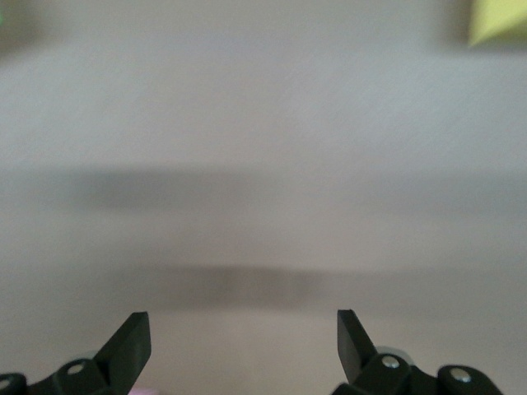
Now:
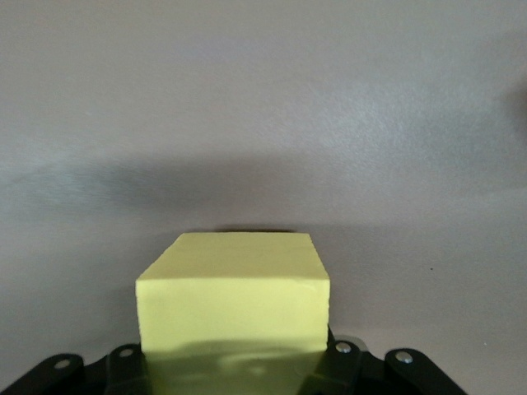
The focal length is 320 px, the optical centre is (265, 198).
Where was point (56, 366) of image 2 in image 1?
on the gripper
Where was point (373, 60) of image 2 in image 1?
out of view
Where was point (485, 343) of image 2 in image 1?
out of view
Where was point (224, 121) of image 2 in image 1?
out of view
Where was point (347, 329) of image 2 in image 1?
out of view
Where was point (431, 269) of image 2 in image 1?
out of view
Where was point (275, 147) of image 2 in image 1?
out of view
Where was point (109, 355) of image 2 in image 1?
on the gripper
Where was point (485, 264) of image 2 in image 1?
out of view
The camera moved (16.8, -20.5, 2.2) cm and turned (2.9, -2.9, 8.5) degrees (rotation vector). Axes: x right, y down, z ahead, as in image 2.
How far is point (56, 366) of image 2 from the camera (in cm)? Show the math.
Same point in image 1: it moves with the camera, so can't triangulate
Depth by eye ~ 10.1 cm
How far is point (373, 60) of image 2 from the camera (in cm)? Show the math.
Same point in image 1: out of view, so can't triangulate
Depth by eye ~ 16.5 cm
